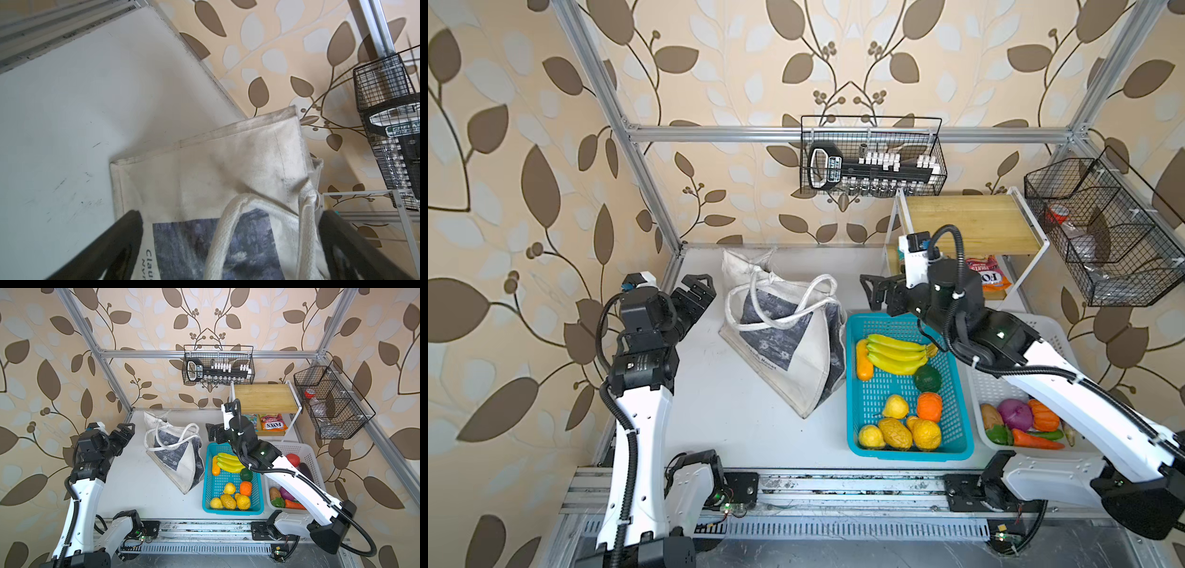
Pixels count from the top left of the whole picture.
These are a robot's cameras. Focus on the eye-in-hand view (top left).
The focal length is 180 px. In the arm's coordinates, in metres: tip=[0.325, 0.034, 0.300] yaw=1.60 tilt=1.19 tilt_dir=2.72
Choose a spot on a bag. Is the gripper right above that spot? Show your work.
Bag: pixel (226, 163)
Going straight down, the gripper lands at: (82, 228)
Error right in the image ≈ 0.074 m
Error up in the image ≈ 0.061 m
Image right, in the arm's axes = (cos(yaw), sin(yaw)) = (cos(1.60), sin(1.60)) = (-0.029, 1.000)
Image up, in the arm's axes = (-sin(yaw), cos(yaw)) = (-1.000, -0.029)
Move = error right × image right + error up × image up = 0.074 × (-0.029, 1.000) + 0.061 × (-1.000, -0.029) = (-0.063, 0.072) m
Goal = tip + move = (0.325, 0.034) + (-0.063, 0.072) = (0.262, 0.106) m
Distance to move = √((-0.063)² + 0.072²) = 0.096 m
Lined up (within 0.02 m)? 0.096 ≥ 0.02, so no
